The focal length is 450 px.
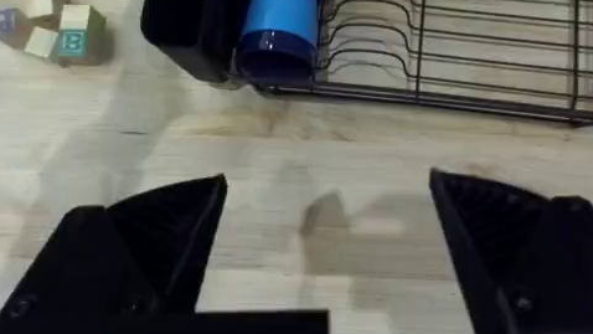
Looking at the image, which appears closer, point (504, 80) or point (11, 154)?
point (504, 80)

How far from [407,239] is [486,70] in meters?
0.201

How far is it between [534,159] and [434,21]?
18.2 centimetres

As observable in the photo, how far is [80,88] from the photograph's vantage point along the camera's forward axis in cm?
51.6

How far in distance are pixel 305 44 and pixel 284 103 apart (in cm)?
9.2

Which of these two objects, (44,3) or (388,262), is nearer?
(388,262)

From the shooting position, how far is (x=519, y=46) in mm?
476

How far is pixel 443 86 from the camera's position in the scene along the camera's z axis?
1.565 ft

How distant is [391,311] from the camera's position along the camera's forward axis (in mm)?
448

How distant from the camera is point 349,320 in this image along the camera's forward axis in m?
0.450

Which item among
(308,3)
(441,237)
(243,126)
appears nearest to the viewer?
(308,3)

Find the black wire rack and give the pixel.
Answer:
[503,49]

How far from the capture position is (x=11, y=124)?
0.518 metres

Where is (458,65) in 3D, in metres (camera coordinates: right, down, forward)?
(0.176, -0.111, 0.479)

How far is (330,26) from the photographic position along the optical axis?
49.8cm

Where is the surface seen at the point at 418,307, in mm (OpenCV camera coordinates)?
(120, 137, 446)

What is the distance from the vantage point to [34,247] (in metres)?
0.493

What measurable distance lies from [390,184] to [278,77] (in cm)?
15.8
